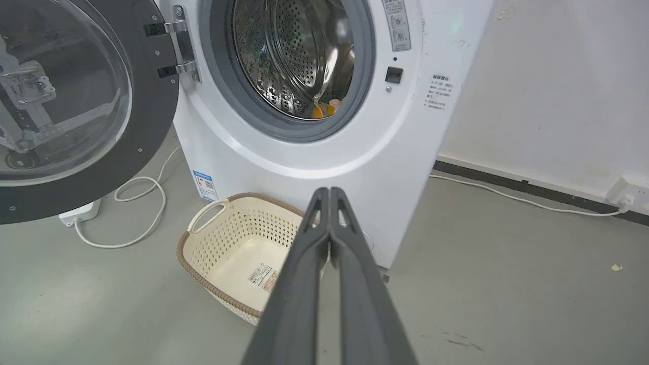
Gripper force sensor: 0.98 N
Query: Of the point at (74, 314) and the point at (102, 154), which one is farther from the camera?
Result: the point at (74, 314)
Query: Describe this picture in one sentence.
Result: A robot gripper points towards a white front-loading machine with a metal drum, with a cream perforated basket on the grey floor in front of it.
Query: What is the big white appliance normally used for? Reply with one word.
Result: Laundry
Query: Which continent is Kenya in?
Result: Kenya is in Africa.
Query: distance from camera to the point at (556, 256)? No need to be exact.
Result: about 28in
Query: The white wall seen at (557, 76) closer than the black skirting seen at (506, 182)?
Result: yep
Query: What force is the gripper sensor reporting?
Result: 0.98 N
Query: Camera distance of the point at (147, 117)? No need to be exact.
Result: about 19in
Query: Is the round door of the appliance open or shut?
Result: The round door is open.
